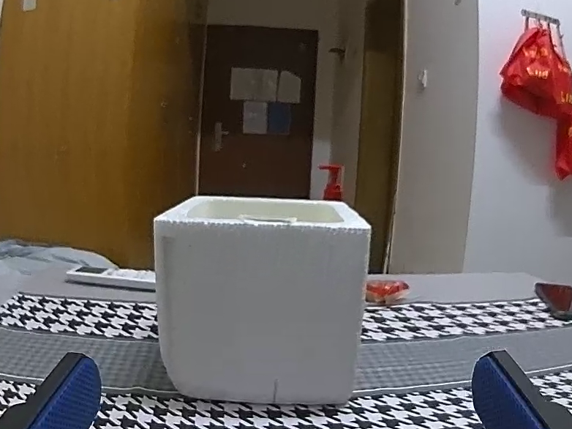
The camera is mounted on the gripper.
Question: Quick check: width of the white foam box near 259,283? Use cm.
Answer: ~16.7 cm

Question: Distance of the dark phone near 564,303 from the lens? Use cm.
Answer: ~61.6 cm

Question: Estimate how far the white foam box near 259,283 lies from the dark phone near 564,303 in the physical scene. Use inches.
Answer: ~21.3 in

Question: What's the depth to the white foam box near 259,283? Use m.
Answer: ~0.354 m

